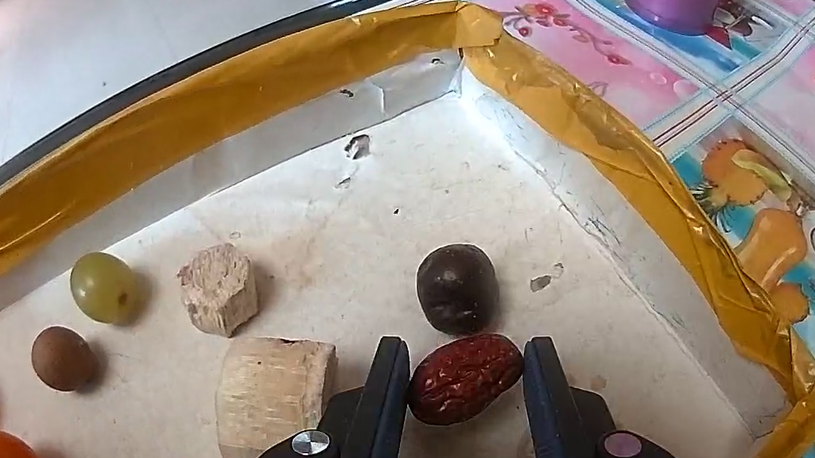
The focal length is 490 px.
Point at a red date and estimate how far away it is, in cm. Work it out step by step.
Position in the image: (465, 374)
Edges: (442, 346), (484, 409)
Size in pixels = √((484 - 442)² + (409 - 346)²) = 76 px
True size ≈ 1.9 cm
Distance = focal length × true size / size in pixels = 490 × 1.9 / 76 = 12.2 cm
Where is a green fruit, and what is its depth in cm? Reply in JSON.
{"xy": [103, 284], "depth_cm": 12.4}
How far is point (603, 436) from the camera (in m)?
0.079
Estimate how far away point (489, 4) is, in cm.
25.8
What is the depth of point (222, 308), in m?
0.128
